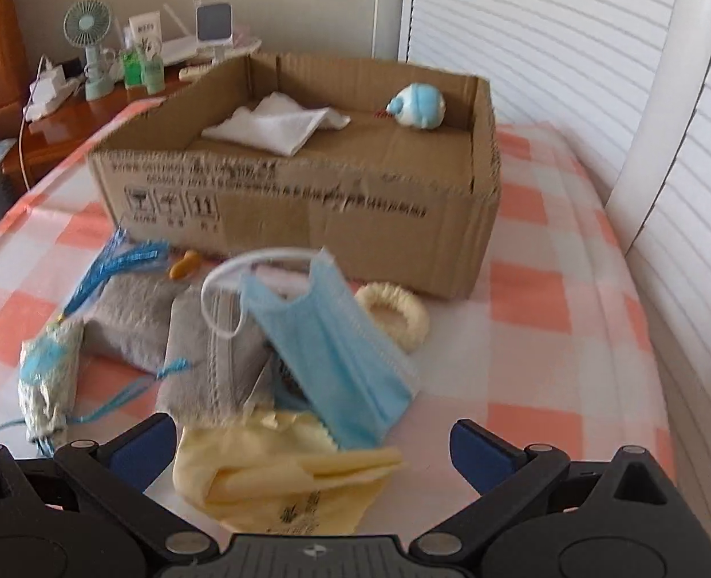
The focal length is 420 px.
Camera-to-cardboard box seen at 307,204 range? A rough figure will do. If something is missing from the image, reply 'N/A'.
225 millimeters
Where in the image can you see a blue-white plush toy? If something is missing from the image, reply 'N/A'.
418,107
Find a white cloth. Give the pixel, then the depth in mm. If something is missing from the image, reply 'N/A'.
278,123, 338 millimeters
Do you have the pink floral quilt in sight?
no
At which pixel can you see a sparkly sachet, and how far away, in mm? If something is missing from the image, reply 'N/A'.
46,381, 174 millimeters
